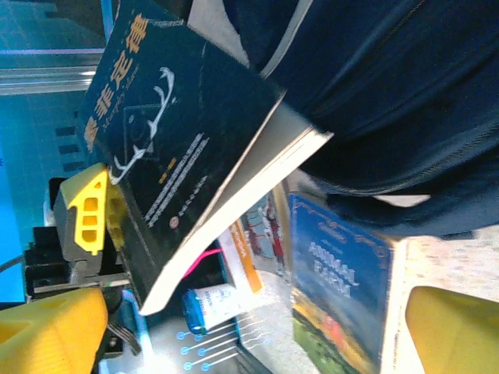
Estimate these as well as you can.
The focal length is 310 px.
To align with the stationary gripper, must the black book at [171, 140] move right? Yes or no?

Yes.

To reach the black book at [171, 140], does the backpack at [391, 93] need to go left or right, judging by the image?

left

Would the gripper fingertips undershoot the black book at [171, 140] given a forward move of 3 inches? Yes or no?

Yes.

